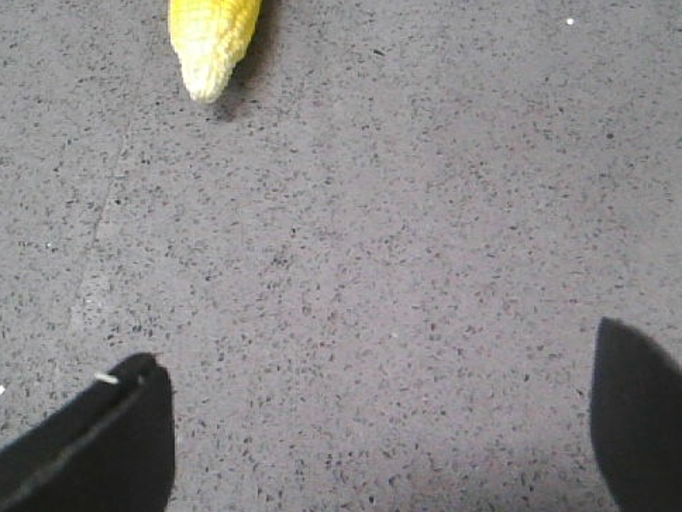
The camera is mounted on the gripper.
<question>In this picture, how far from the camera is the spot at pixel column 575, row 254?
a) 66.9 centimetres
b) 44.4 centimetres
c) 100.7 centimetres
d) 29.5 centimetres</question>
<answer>d</answer>
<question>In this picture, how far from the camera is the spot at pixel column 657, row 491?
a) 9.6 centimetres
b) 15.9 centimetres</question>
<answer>a</answer>
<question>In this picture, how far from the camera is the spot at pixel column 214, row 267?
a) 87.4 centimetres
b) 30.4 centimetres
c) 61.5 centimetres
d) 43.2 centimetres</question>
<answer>b</answer>
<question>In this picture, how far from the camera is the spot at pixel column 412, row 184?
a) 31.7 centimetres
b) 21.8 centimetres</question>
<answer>a</answer>
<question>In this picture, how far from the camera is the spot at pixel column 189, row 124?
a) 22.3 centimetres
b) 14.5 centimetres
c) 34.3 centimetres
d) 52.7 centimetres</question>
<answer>c</answer>
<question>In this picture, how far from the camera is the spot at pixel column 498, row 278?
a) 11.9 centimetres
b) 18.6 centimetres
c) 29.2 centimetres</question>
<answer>c</answer>
